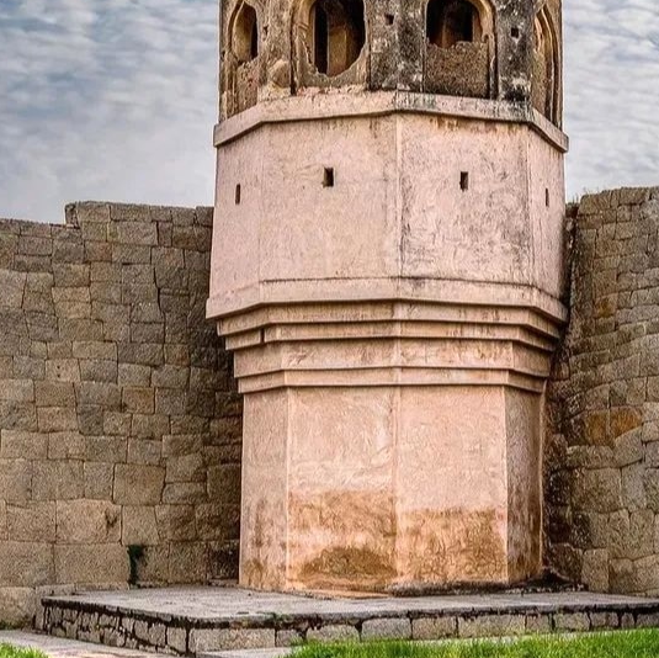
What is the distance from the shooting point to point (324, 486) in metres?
15.0

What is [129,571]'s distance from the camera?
16319mm

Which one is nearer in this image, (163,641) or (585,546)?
(163,641)

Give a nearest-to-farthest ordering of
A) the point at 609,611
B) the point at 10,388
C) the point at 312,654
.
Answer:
the point at 312,654 → the point at 609,611 → the point at 10,388

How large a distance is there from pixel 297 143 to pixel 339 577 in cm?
393

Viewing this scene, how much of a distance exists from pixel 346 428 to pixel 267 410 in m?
0.94

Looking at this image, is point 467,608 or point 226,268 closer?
point 467,608

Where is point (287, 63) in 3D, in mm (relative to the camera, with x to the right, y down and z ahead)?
(-389, -2461, 15462)

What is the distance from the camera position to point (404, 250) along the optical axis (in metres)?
14.8

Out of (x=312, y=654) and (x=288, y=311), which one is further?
(x=288, y=311)

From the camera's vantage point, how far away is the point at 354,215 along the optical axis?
1498 centimetres

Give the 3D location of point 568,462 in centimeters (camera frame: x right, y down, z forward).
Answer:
(224, 125, 1567)

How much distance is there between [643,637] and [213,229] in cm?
640

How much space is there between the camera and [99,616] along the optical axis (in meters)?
14.3

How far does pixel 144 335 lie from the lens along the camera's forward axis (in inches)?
658

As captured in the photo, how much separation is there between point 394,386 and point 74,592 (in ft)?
12.0

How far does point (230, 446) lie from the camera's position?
1689 cm

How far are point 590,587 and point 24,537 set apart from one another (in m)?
5.28

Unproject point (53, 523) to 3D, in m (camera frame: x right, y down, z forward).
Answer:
(-2.60, 1.83, 16.02)

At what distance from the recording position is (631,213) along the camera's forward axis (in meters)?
15.4

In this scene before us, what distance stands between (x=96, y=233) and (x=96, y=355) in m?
1.22

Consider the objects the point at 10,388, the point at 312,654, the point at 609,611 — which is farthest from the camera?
the point at 10,388

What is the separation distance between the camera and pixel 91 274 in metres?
16.6
